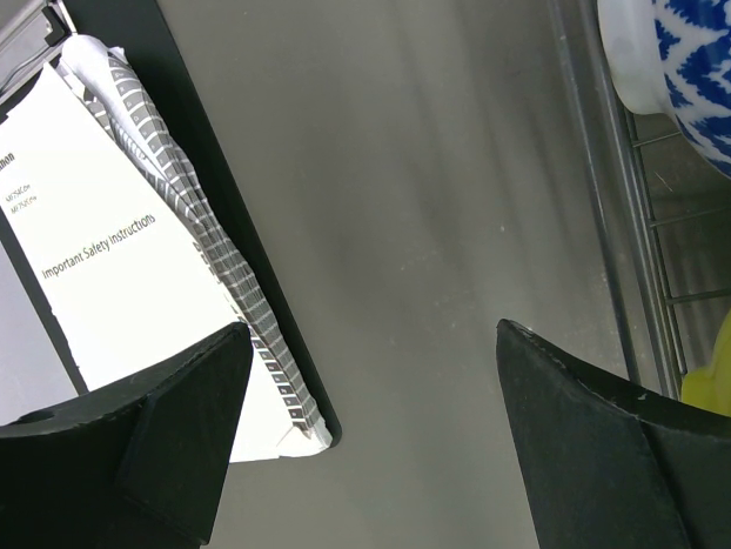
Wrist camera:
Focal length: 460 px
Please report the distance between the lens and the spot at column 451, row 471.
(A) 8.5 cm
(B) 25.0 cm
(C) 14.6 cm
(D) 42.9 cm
(B) 25.0 cm
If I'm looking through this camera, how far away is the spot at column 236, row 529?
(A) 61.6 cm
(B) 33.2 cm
(B) 33.2 cm
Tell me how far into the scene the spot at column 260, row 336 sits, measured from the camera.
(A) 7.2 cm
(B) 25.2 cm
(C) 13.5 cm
(B) 25.2 cm
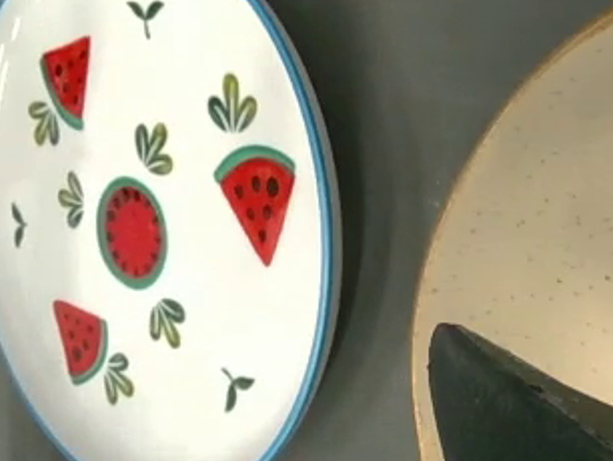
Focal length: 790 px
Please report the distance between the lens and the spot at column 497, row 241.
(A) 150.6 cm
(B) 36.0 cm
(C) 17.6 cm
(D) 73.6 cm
(C) 17.6 cm
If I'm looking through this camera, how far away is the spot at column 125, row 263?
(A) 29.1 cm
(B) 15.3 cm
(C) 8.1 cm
(A) 29.1 cm
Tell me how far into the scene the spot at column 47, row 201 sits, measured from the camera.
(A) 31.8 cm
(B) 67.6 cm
(A) 31.8 cm
